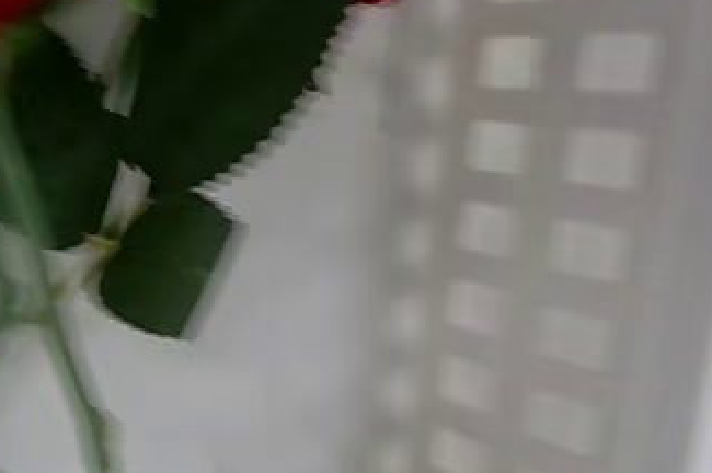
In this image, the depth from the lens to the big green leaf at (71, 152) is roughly 17 cm.
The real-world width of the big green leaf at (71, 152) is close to 2 cm.
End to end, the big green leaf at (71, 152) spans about 4 cm.
